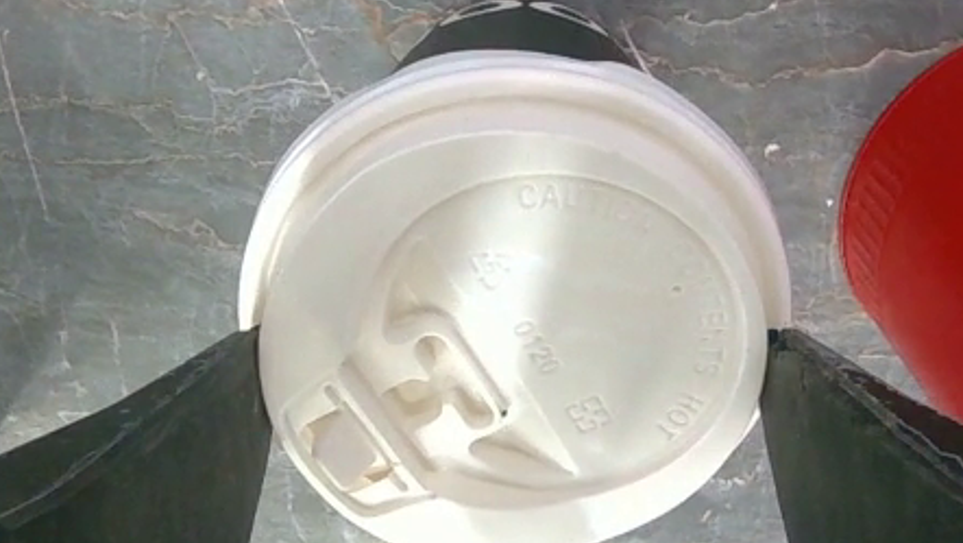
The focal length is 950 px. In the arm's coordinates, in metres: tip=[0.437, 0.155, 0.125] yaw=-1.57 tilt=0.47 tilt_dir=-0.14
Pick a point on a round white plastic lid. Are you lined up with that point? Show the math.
Round white plastic lid: at (513, 267)
Going straight down, the gripper lands at: (514, 349)
Offset right in the picture: about 0.000 m
Offset up in the picture: about 0.016 m
Picture right, in the arm's axes = (cos(yaw), sin(yaw)) = (cos(-1.57), sin(-1.57)) = (0.001, -1.000)
Picture up, in the arm's axes = (-sin(yaw), cos(yaw)) = (1.000, 0.001)
Move = offset right * picture right + offset up * picture up = 0.000 * (0.001, -1.000) + 0.016 * (1.000, 0.001) = (0.016, 0.000) m
Target = tip + move = (0.437, 0.155) + (0.016, 0.000) = (0.453, 0.155) m
Length of the move = sqrt(0.016^2 + 0.000^2) = 0.016 m
Lined up (within 0.02 m)? 0.016 < 0.02, so yes
